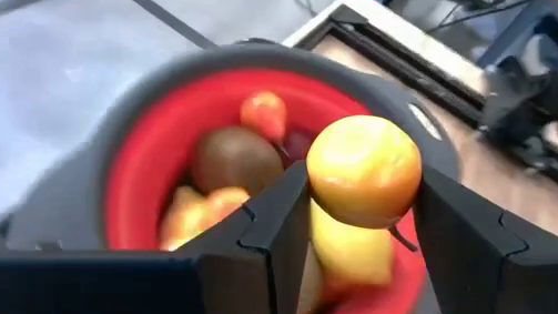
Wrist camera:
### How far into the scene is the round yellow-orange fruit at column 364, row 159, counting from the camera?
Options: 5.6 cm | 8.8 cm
8.8 cm

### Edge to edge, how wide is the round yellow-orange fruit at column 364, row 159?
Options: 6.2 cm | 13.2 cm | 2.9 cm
2.9 cm

